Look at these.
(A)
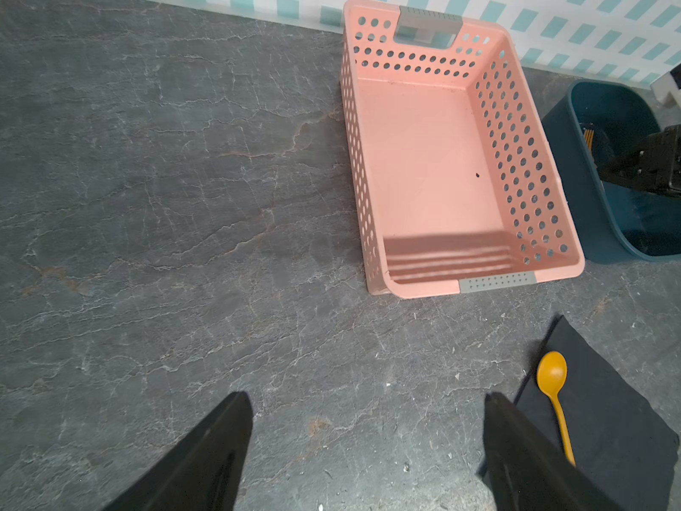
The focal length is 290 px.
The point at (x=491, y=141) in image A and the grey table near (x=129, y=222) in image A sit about 42.1 cm from each other.
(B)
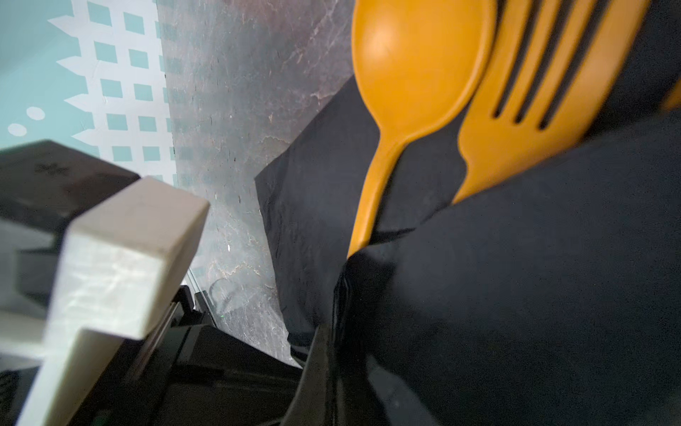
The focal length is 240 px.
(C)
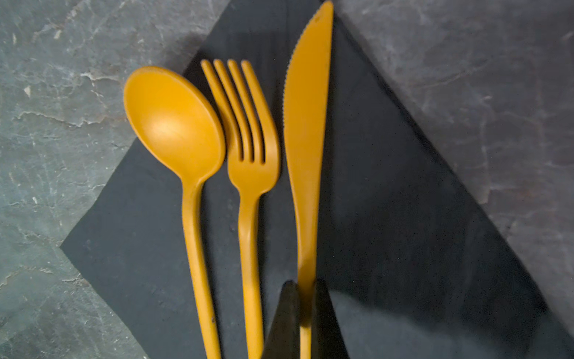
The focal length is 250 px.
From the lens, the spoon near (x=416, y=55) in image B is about 6.5 cm away.
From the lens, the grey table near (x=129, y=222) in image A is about 28.4 cm away.
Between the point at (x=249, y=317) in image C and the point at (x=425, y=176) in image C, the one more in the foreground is the point at (x=425, y=176) in image C.
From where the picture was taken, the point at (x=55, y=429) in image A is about 23.8 cm away.
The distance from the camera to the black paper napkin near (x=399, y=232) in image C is 8.9 cm.
